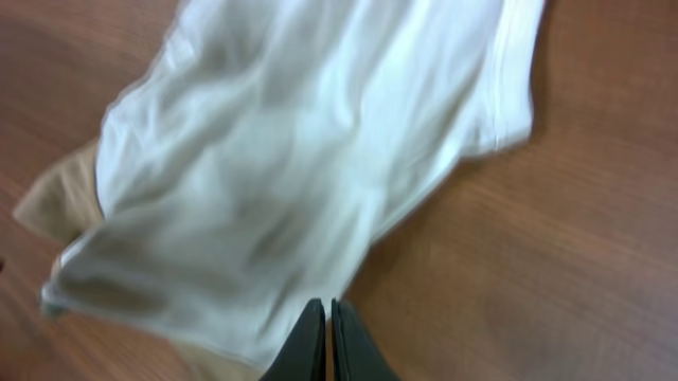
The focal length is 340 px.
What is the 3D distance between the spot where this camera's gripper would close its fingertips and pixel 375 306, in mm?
86

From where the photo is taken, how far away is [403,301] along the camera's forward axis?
0.554 ft

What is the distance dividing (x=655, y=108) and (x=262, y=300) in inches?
7.77

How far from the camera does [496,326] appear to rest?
0.502 feet

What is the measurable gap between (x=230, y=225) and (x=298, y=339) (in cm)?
13.8

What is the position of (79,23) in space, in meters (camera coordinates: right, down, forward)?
(-0.184, -0.119, 0.245)

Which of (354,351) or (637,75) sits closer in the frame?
(354,351)

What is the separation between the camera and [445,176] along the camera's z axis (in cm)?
15.7

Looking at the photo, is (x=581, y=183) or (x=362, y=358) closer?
(x=362, y=358)

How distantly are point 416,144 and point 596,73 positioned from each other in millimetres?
73

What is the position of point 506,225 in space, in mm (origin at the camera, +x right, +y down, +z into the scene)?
(74, 16, 148)

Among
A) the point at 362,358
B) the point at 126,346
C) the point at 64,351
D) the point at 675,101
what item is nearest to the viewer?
the point at 362,358

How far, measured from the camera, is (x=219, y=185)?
0.197 m

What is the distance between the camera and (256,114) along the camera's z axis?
0.189m

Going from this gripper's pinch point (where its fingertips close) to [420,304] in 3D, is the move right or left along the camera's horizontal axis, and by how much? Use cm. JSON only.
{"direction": "right", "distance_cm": 4.1}

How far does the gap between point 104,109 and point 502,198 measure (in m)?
0.261

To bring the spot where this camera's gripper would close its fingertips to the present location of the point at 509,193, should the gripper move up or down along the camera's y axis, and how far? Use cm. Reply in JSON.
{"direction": "up", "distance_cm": 3.3}

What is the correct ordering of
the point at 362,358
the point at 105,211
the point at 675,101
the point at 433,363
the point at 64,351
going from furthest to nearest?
the point at 64,351 > the point at 105,211 > the point at 433,363 > the point at 675,101 > the point at 362,358

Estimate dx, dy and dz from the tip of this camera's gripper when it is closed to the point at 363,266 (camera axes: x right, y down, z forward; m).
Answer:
(0.014, 0.004, 0.081)

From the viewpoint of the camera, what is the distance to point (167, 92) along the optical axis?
210 millimetres

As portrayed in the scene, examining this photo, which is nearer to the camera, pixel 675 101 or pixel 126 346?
pixel 675 101

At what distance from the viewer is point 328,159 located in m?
0.177

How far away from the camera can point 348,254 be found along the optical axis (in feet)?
0.577

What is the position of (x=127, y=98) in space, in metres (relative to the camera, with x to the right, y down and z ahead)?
(-0.138, -0.060, 0.226)

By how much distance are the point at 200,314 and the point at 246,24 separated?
0.171 metres

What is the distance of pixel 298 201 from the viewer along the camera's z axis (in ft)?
0.606

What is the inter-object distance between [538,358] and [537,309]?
2.2 cm
